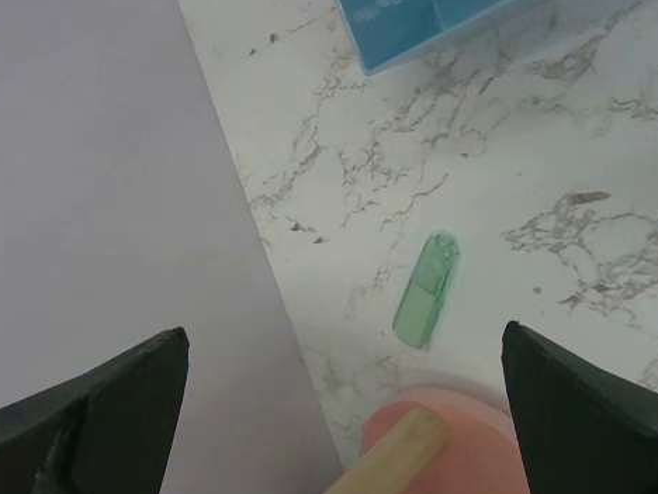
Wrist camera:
closest to cam between point x=650, y=7 and point x=23, y=107?
A) point x=650, y=7
B) point x=23, y=107
A)
need distance point x=608, y=290 to point x=304, y=172
A) 3.0 centimetres
B) 5.8 centimetres
C) 21.4 centimetres
D) 11.1 centimetres
C)
If you measured straight from point x=23, y=107 to point x=543, y=145 with a ruler, what would you get?
A) 18.9 centimetres
B) 30.6 centimetres
B)
I want to know how far point x=608, y=290 is from the camera.
A) 13.3 centimetres
B) 6.5 centimetres
C) 27.3 centimetres
C)
Is the distance from the camera to point x=304, y=172 smaller than the distance from the camera to point x=543, y=145?
A) Yes
B) No
B)
How far is point x=3, y=141 beyond point x=134, y=407 as seen from the camera?
A) 7.3 centimetres
B) 12.9 centimetres
C) 22.6 centimetres
C)
What distance is there between point x=3, y=141 and point x=134, y=407?
A) 8.5 centimetres
B) 15.8 centimetres
C) 29.1 centimetres
C)
